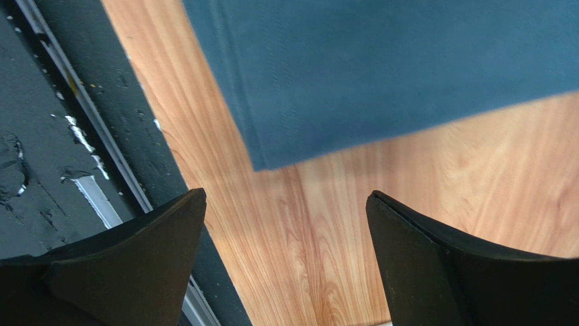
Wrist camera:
> How far do the arm's fingertips sit from the cloth seen at column 344, row 74?
(1) 2.7 inches (2) 1.0 inches (3) 1.6 inches (4) 0.6 inches
1
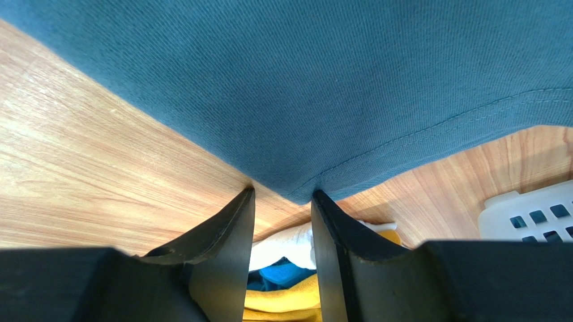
> How far do the arm's fingertips sit from the white basket seen at column 528, row 217?
(1) 3.1 inches (2) 6.1 inches
2
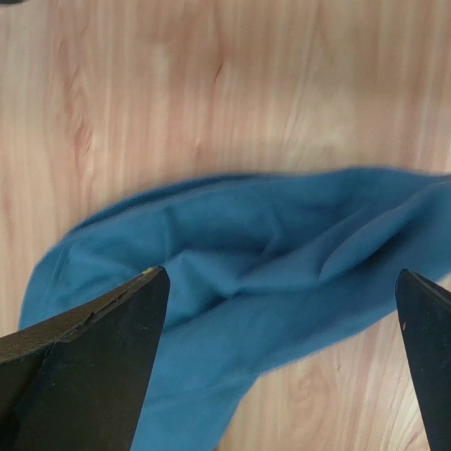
> How far do the arm's fingertips sit from the cloth seen at column 282, row 249?
(1) 7.8 inches (2) 4.6 inches
2
